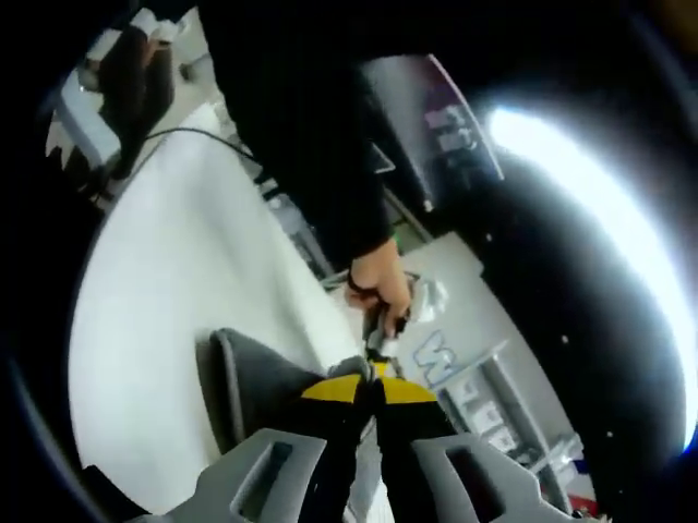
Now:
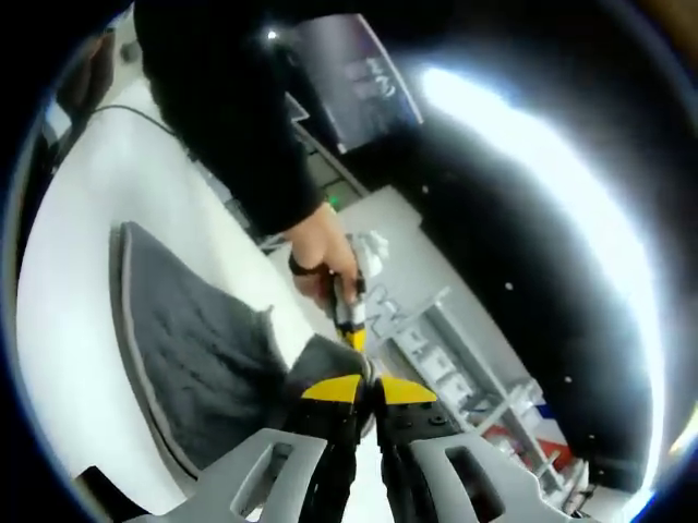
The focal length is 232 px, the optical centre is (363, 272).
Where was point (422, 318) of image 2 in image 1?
[477, 370]
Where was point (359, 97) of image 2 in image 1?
[442, 149]
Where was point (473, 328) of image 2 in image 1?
[525, 381]
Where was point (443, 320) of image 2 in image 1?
[498, 373]
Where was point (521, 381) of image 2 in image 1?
[565, 437]
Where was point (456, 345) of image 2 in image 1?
[507, 399]
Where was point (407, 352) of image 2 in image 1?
[458, 403]
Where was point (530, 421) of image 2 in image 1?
[566, 476]
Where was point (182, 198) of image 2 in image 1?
[264, 255]
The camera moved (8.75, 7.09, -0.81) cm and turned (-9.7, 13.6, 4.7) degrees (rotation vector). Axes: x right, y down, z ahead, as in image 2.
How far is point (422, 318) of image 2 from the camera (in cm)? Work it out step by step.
In image 1: (477, 370)
Lens distortion: too large to triangulate
Estimated depth ≈ 302.8 cm
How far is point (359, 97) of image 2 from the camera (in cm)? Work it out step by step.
In image 1: (442, 149)
Lens distortion: too large to triangulate
Estimated depth ≈ 63.0 cm
